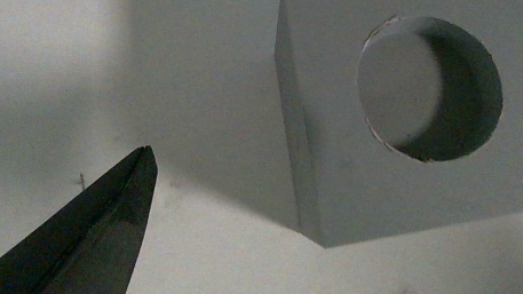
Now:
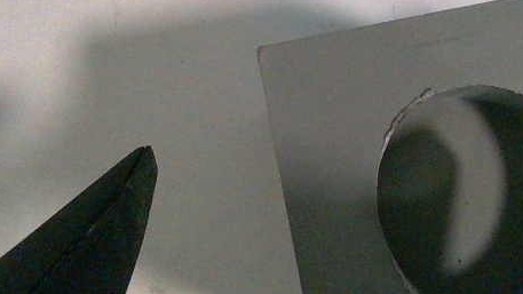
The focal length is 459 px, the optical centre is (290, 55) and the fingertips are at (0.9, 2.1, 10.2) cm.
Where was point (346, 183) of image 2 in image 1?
[338, 68]
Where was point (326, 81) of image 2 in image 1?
[328, 5]
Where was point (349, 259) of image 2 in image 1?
[338, 115]
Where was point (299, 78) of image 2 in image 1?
[309, 2]
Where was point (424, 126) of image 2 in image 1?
[388, 47]
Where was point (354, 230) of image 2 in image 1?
[341, 98]
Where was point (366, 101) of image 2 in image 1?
[353, 19]
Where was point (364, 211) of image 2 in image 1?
[348, 85]
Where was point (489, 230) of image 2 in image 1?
[428, 119]
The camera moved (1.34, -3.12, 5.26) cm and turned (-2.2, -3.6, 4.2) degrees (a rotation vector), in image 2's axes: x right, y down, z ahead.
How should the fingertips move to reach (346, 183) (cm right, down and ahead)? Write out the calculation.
Same point in image 1: (338, 68)
Lens distortion: small
With the camera's turn undone = (338, 68) rotated by (2.2, 3.6, -4.2) degrees = (368, 46)
Parallax in y = 46 - 183 = -137 px
Pixels from centre = 46 - 55 = -9 px
Depth = (focal length · move down - pixels from centre · move ahead) / parallax = (459 · (-3.12) - (-9) · 5.26) / (-137) = (-1432.08 - (-47.34)) / (-137) = -1384.74 / (-137) = 10.1 cm
Right of the camera = (x - centre x) · depth / focal length = (346 - 290) · 10.1 / 459 = 1.2 cm
Down from the camera = (y - centre y) · depth / focal length = (183 - 55) · 10.1 / 459 = 2.8 cm
From the fingertips = (right, down, depth) - fingertips = (1.2, 2.8, 10.1) - (0.9, 2.1, 10.2) = (0.3, 0.7, -0.1) cm
Between the fingers? yes
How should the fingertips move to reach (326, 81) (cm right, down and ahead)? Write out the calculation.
Same point in image 1: (328, 5)
Lens distortion: small
With the camera's turn undone = (328, 5) rotated by (2.2, 3.6, -4.2) degrees = (353, -17)
Parallax in y = -17 - 81 = -98 px
Pixels from centre = -17 - 55 = -72 px
Depth = (focal length · move down - pixels from centre · move ahead) / parallax = (459 · (-3.12) - (-72) · 5.26) / (-98) = (-1432.08 - (-378.72)) / (-98) = -1053.36 / (-98) = 10.7 cm
Right of the camera = (x - centre x) · depth / focal length = (326 - 290) · 10.7 / 459 = 0.8 cm
Down from the camera = (y - centre y) · depth / focal length = (81 - 55) · 10.7 / 459 = 0.6 cm
From the fingertips = (right, down, depth) - fingertips = (0.8, 0.6, 10.7) - (0.9, 2.1, 10.2) = (-0.1, -1.5, 0.5) cm
Between the fingers? maybe
